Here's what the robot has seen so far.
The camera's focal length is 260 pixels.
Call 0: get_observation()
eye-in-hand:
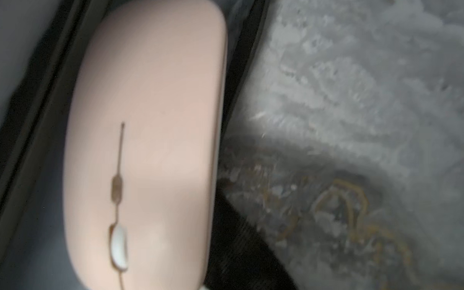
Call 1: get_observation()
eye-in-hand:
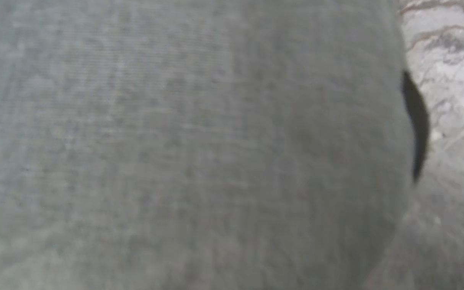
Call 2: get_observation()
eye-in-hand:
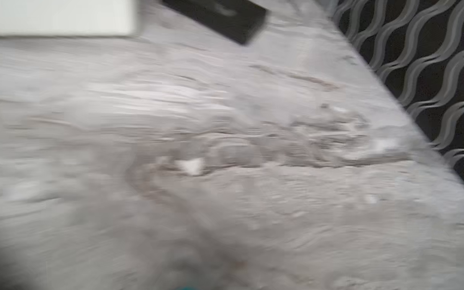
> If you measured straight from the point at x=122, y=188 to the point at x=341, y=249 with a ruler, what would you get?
19.3 centimeters
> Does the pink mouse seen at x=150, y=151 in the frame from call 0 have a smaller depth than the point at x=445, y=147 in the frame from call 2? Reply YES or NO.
YES
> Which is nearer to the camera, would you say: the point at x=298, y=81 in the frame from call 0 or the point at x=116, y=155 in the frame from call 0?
the point at x=116, y=155 in the frame from call 0
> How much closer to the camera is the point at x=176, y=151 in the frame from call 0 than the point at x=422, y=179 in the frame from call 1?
2.0 centimeters
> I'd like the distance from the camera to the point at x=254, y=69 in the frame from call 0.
12.0 centimeters
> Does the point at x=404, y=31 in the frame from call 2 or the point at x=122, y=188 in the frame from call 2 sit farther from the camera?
the point at x=404, y=31 in the frame from call 2
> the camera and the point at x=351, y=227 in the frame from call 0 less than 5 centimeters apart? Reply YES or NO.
NO
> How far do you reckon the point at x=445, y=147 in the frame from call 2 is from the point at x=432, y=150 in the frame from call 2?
1.5 centimeters
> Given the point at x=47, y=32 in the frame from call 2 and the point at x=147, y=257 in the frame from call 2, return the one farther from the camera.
the point at x=47, y=32 in the frame from call 2
